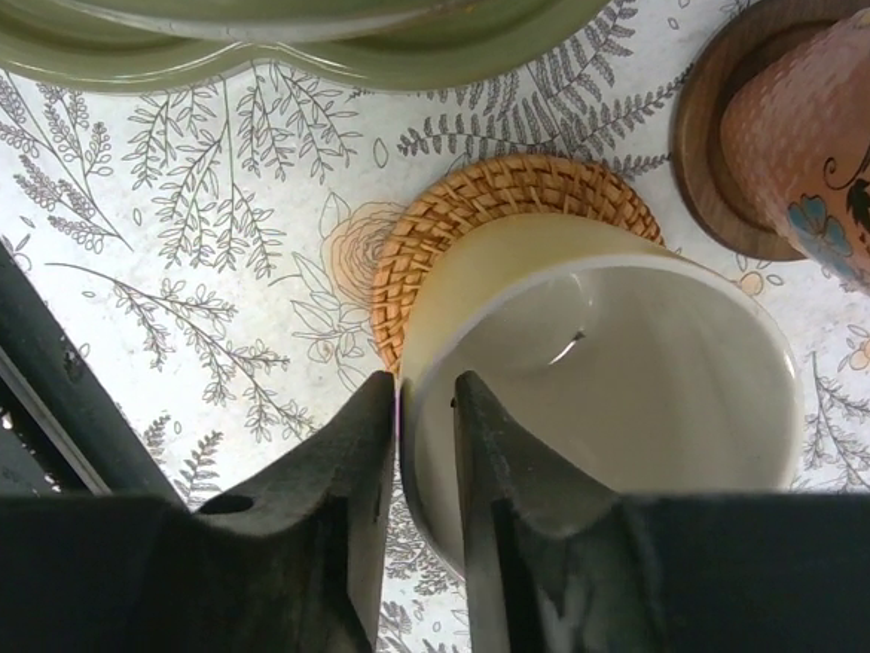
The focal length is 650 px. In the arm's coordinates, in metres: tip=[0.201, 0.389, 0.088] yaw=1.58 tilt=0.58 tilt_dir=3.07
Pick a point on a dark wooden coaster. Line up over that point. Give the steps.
Dark wooden coaster: pixel (777, 24)
Going straight down, the gripper lands at: (414, 299)
Offset right in the image ≈ 0.116 m
Offset up in the image ≈ 0.086 m
Image right, in the arm's axes = (cos(yaw), sin(yaw)) = (cos(1.58), sin(1.58)) = (-0.009, 1.000)
Image up, in the arm's axes = (-sin(yaw), cos(yaw)) = (-1.000, -0.009)
Move = offset right × image right + offset up × image up = 0.116 × (-0.009, 1.000) + 0.086 × (-1.000, -0.009) = (-0.087, 0.115) m
Target = tip + move = (0.201, 0.389) + (-0.087, 0.115) = (0.114, 0.504) m
Distance to move = √((-0.087)² + 0.115²) = 0.144 m
Lined up before the move (within 0.02 m)? 0.144 ≥ 0.02, so no
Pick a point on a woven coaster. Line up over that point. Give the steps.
Woven coaster: pixel (519, 183)
Going straight down, the gripper lands at: (414, 299)
Offset right in the image ≈ 0.034 m
Offset up in the image ≈ 0.037 m
Image right, in the arm's axes = (cos(yaw), sin(yaw)) = (cos(1.58), sin(1.58)) = (-0.009, 1.000)
Image up, in the arm's axes = (-sin(yaw), cos(yaw)) = (-1.000, -0.009)
Move = offset right × image right + offset up × image up = 0.034 × (-0.009, 1.000) + 0.037 × (-1.000, -0.009) = (-0.037, 0.034) m
Target = tip + move = (0.201, 0.389) + (-0.037, 0.034) = (0.164, 0.423) m
Distance to move = √((-0.037)² + 0.034²) = 0.050 m
Lined up before the move (within 0.02 m)? 0.050 ≥ 0.02, so no
